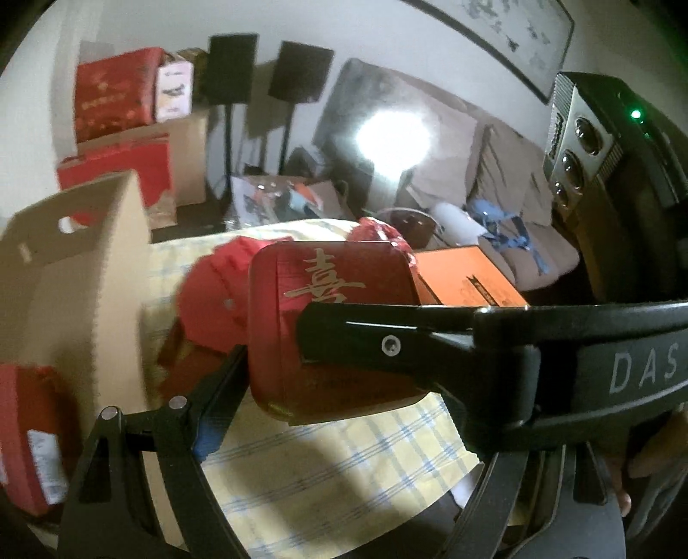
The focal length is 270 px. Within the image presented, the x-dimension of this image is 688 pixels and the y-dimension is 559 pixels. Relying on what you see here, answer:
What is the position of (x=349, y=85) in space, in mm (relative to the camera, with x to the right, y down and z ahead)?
(31, -781, 876)

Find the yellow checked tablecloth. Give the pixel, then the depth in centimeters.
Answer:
(344, 464), 19.4 centimeters

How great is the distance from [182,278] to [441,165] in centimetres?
101.1

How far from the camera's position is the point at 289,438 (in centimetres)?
20.1

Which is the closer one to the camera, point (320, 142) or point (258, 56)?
point (258, 56)

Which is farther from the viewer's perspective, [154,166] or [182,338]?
[154,166]

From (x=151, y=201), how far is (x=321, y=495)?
0.67 m

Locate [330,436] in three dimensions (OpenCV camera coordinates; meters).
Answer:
(-0.010, 0.145, 0.211)

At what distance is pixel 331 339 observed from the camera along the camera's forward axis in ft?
0.25

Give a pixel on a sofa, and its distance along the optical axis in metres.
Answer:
(473,172), 1.156 metres

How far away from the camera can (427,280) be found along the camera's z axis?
38.4 cm

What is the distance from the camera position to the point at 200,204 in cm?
67.4

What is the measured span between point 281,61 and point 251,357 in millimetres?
934

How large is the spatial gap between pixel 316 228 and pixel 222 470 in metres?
0.36

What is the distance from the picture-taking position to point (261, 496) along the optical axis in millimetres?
156

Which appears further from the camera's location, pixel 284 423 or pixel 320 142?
pixel 320 142

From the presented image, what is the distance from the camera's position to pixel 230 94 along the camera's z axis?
0.56 meters

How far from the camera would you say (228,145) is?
75.0cm

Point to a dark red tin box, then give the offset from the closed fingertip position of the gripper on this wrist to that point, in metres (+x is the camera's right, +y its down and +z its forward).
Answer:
[335,391], offset (-0.002, 0.004, -0.046)

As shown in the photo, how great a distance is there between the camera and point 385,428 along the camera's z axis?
0.745ft
